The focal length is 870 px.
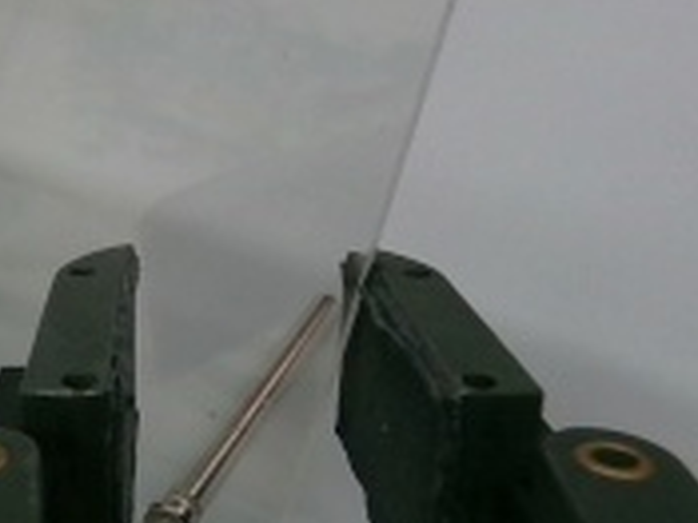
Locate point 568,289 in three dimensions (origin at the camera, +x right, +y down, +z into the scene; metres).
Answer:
(0.042, 0.006, 0.183)

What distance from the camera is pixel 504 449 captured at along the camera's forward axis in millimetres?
80

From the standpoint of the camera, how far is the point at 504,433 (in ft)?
0.260

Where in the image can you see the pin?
(253, 417)

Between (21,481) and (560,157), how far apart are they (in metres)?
0.162

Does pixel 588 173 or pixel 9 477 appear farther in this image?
pixel 588 173

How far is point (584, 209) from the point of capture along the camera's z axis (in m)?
0.196

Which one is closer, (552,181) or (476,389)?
(476,389)

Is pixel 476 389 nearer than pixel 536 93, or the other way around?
pixel 476 389

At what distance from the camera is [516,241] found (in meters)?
0.188

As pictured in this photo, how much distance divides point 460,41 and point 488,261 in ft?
0.222

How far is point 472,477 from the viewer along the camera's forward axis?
0.261 feet

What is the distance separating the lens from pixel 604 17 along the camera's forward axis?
0.236m

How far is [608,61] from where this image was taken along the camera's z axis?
22.6 centimetres

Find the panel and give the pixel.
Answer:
(165, 85)

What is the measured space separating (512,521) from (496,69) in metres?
0.157

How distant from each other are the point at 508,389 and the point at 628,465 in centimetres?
1.1

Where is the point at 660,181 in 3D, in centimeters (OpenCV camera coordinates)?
(6.5, -1.7, 20.3)

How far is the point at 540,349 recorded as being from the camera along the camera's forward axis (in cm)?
17.4
